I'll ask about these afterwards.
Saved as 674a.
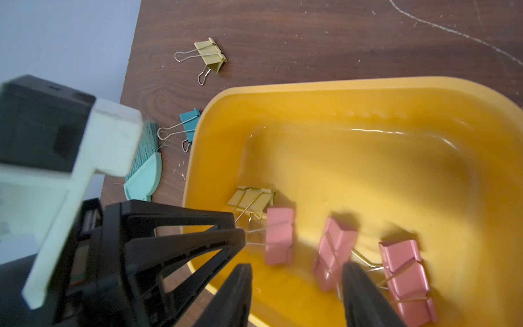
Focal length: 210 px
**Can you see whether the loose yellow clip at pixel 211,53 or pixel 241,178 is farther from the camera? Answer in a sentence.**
The loose yellow clip at pixel 211,53 is the more distant one.

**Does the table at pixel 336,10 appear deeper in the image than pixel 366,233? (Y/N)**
Y

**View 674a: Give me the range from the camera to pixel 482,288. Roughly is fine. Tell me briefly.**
Approximately 118 millimetres.

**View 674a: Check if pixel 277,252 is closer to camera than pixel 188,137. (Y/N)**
Y

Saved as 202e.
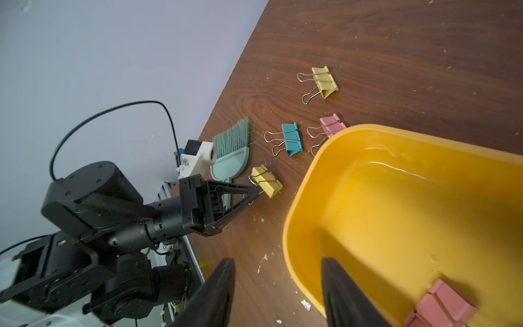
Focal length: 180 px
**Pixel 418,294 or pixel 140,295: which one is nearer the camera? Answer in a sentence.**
The nearer one is pixel 418,294.

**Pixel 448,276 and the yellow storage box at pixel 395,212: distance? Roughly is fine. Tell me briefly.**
About 63 millimetres apart.

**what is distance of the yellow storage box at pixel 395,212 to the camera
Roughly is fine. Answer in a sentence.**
It's roughly 201 millimetres from the lens.

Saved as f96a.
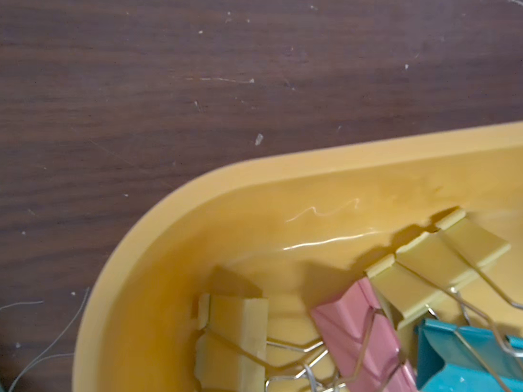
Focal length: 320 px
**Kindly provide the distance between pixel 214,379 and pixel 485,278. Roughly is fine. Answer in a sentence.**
The distance is about 128 millimetres.

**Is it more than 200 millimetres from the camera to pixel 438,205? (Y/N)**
N

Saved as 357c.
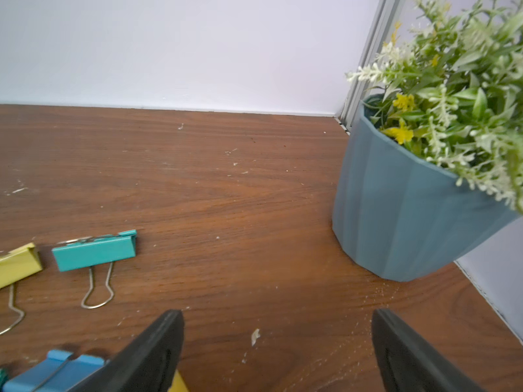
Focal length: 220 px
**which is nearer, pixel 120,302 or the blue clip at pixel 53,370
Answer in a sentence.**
Pretty sure it's the blue clip at pixel 53,370.

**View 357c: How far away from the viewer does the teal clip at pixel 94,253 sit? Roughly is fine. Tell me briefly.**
Depth: 187 millimetres.

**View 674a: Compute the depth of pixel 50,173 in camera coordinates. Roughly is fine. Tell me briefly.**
Looks like 102 millimetres.

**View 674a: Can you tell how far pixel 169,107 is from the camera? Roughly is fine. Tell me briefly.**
About 394 millimetres from the camera.

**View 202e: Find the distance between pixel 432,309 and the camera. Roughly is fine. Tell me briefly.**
About 159 millimetres.

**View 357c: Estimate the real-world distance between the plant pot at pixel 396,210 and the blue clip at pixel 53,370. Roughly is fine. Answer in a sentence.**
I'd say 236 millimetres.

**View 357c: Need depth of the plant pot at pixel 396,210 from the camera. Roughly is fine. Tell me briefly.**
Roughly 157 millimetres.

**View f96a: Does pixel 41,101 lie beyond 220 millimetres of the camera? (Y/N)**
N

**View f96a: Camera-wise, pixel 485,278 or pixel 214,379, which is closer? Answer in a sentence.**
Pixel 214,379 is closer to the camera.

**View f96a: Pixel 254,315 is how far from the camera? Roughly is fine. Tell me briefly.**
About 126 millimetres.

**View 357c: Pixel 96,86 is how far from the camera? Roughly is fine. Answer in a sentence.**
It's 375 millimetres away.

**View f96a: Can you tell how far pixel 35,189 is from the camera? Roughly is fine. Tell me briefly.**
140 millimetres from the camera.

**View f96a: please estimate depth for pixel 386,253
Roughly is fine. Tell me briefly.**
Close to 143 millimetres.

